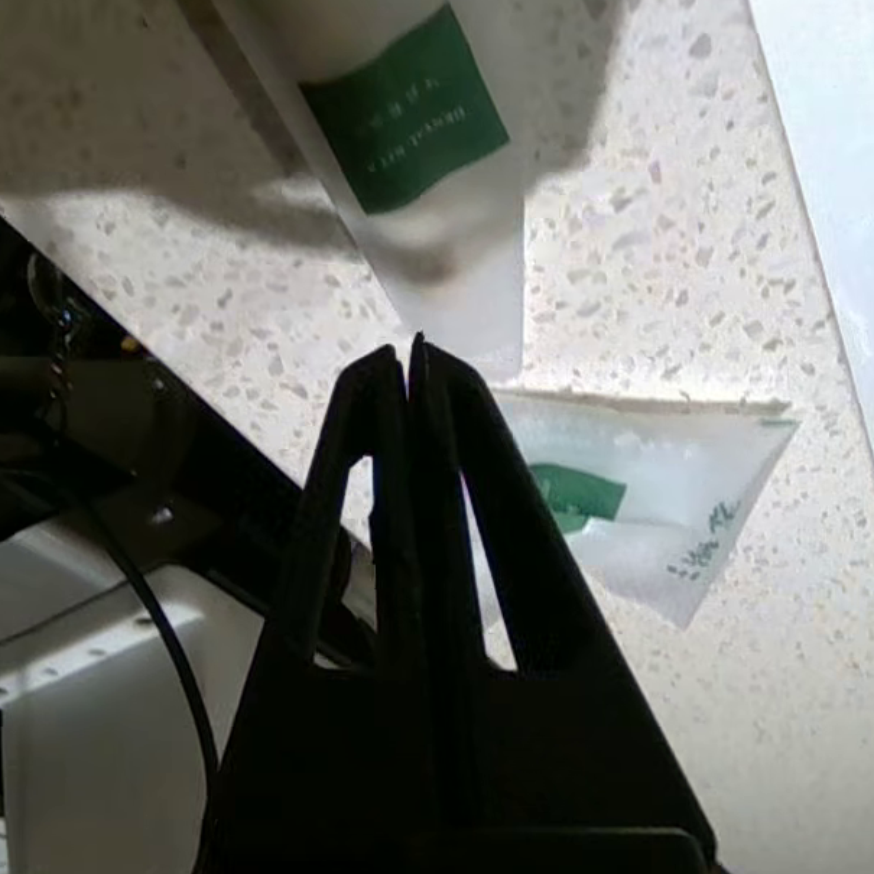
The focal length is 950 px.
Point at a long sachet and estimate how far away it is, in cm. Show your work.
Position in the image: (402, 111)
Endpoints: (299, 150), (519, 55)
Apparent size = √((519 - 299)² + (150 - 55)²) = 240 px
Real size ≈ 3.9 cm
Distance from the camera = focal length × real size / apparent size = 950 × 3.9 / 240 = 15.4 cm
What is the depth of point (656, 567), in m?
0.24
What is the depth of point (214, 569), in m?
0.44
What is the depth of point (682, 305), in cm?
20.1
